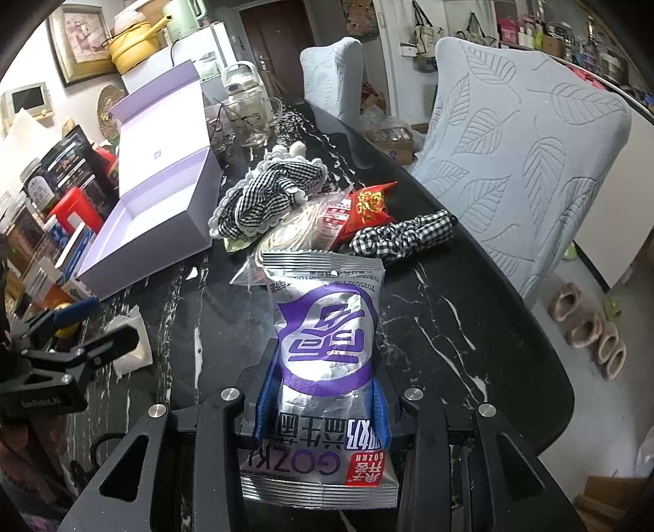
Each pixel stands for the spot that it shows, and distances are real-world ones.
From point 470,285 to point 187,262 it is 29.6 centimeters.
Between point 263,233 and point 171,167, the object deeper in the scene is point 171,167.
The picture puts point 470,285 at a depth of 17.9 centimeters.
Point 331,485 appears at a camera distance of 6.8 centimeters.
